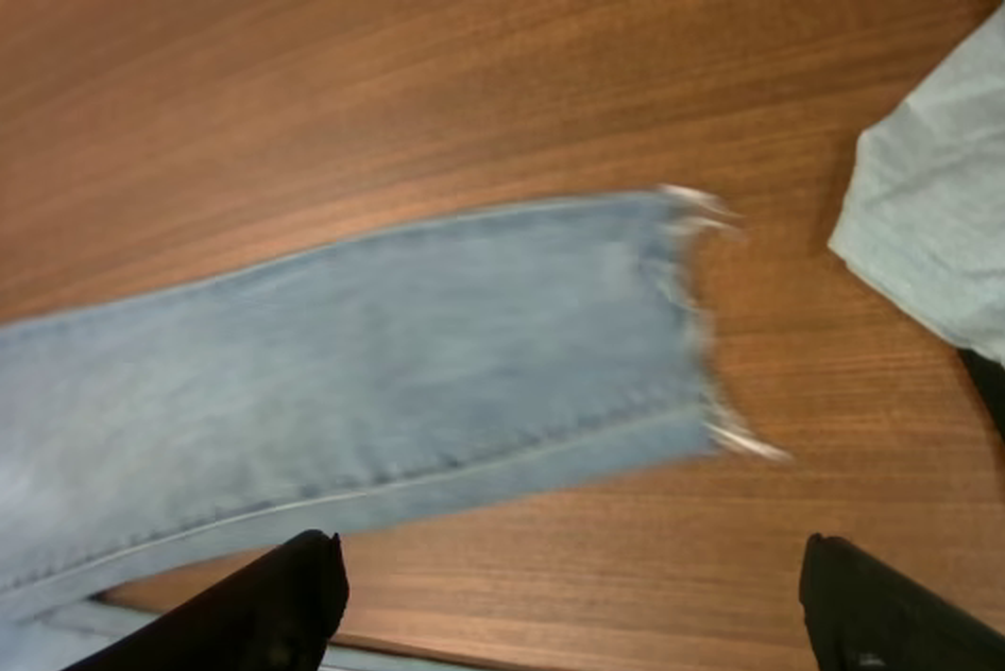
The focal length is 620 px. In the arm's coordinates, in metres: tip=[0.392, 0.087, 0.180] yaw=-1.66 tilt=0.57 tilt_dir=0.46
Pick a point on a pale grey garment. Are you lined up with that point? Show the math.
Pale grey garment: pixel (1004, 208)
Going straight down, the gripper lands at: (710, 436)
Error right in the image ≈ 0.110 m
Error up in the image ≈ 0.088 m
Image right, in the arm's axes = (cos(yaw), sin(yaw)) = (cos(-1.66), sin(-1.66)) = (-0.089, -0.996)
Image up, in the arm's axes = (-sin(yaw), cos(yaw)) = (0.996, -0.089)
Move = error right × image right + error up × image up = 0.110 × (-0.089, -0.996) + 0.088 × (0.996, -0.089) = (0.078, -0.117) m
Goal = tip + move = (0.392, 0.087) + (0.078, -0.117) = (0.470, -0.030) m
Distance to move = √(0.078² + (-0.117)²) = 0.141 m
Lined up (within 0.02 m)? 0.141 ≥ 0.02, so no
